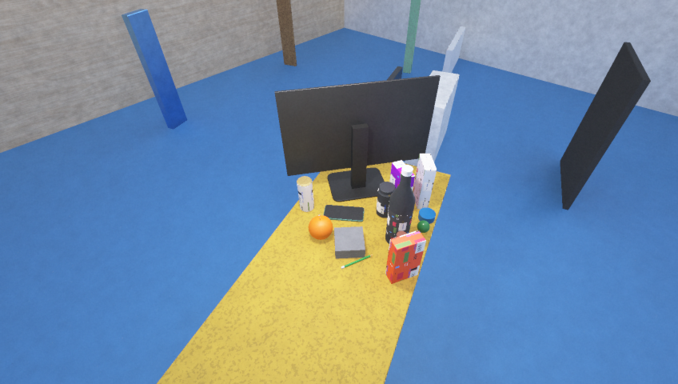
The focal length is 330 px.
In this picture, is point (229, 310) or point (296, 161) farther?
point (296, 161)

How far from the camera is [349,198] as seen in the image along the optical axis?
126.6 cm

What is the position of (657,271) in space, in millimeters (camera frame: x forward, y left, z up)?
(1897, -1809, -452)

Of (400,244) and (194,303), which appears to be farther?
(194,303)

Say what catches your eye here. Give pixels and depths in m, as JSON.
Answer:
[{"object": "monitor", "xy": [356, 130], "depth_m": 1.127}, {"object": "phone", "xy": [344, 213], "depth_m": 1.211}, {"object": "bottle", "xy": [400, 206], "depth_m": 0.978}, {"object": "box", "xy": [349, 242], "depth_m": 1.069}]

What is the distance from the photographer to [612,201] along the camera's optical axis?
231.8cm

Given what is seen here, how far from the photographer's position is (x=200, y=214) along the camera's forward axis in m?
2.29

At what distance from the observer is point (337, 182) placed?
52.46 inches

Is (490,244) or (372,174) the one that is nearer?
(372,174)

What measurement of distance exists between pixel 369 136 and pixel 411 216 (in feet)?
1.11

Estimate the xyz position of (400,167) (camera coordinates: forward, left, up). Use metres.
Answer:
(1.129, -0.207, 0.082)

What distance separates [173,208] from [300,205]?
4.929 feet

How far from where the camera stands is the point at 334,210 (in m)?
1.22

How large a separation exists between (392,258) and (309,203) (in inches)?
15.43

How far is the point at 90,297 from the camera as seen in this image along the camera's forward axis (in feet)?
6.00

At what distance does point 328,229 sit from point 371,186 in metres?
0.31

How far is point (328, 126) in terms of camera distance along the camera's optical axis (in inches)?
44.43

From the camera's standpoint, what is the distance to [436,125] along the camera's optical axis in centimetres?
234.4
